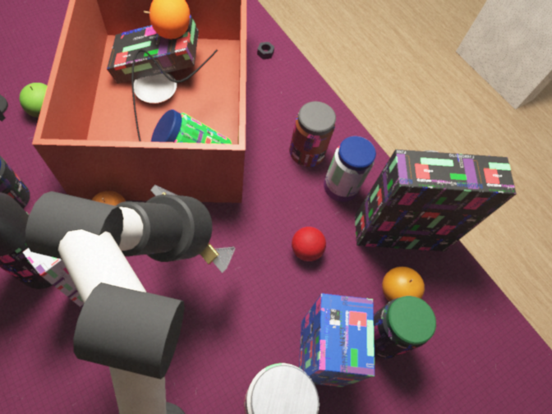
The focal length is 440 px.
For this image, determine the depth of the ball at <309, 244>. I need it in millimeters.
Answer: Looks like 708 mm.
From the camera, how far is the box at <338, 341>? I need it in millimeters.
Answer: 532 mm.
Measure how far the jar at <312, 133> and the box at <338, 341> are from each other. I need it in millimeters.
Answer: 351 mm
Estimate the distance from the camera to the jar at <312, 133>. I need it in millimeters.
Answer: 741 mm or so.
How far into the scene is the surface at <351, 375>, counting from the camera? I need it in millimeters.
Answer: About 536 mm.
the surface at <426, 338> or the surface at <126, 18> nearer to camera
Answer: I'd say the surface at <426, 338>.
